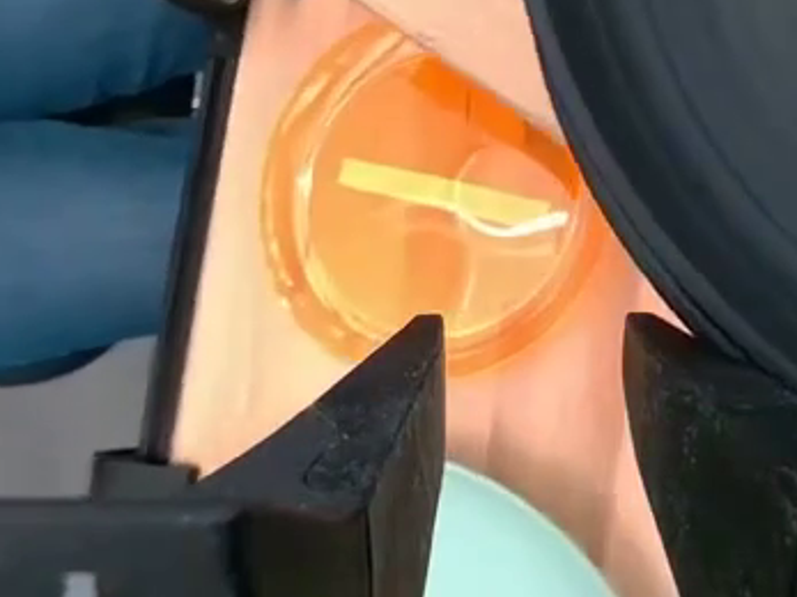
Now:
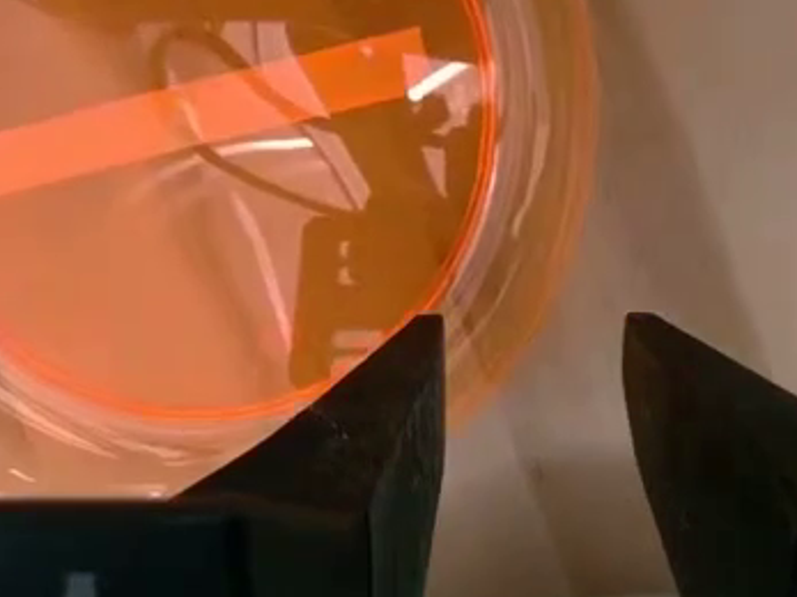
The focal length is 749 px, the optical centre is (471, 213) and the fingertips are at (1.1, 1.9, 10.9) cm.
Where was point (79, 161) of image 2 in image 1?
[385, 189]
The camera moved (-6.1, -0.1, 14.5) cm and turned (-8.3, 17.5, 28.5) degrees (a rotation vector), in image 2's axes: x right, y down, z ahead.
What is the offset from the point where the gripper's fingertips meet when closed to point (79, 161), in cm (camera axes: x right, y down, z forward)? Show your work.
In image 1: (385, 189)
Lens distortion: small, but the point shifts too little to triangulate reliably
Depth ≈ 14.2 cm
Right of the camera = (x − centre x) × depth / focal length = (79 − 471) × 14.2 / 749 = -7.4 cm
Down from the camera = (y − centre y) × depth / focal length = (161 − 213) × 14.2 / 749 = -1.0 cm
From the fingertips = (right, down, depth) − fingertips = (-7.4, -1.0, 14.2) − (1.1, 1.9, 10.9) = (-8.5, -2.9, 3.3) cm
Between the fingers? no
